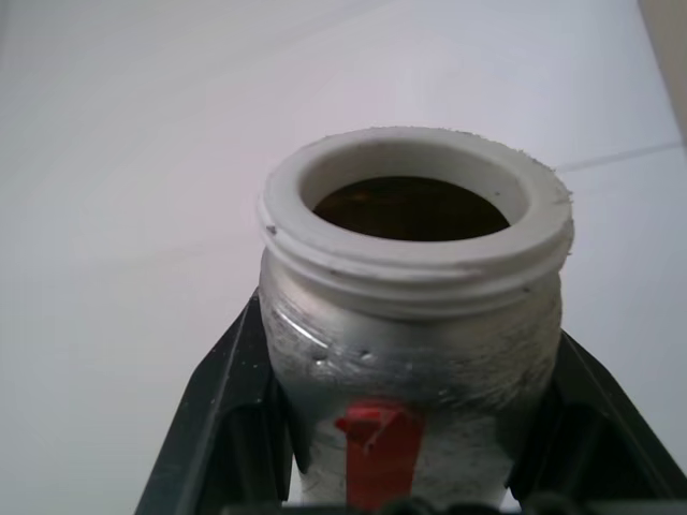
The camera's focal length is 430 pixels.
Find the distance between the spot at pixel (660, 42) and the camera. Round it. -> 0.54 m
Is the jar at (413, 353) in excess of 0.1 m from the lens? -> no
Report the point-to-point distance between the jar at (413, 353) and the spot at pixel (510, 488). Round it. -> 0.04 m
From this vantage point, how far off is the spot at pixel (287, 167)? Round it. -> 0.06 m
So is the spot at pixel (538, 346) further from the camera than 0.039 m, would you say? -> yes
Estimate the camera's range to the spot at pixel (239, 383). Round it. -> 0.06 m
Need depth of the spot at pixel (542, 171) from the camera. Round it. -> 0.06 m
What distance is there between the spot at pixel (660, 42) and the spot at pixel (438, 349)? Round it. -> 0.69 m
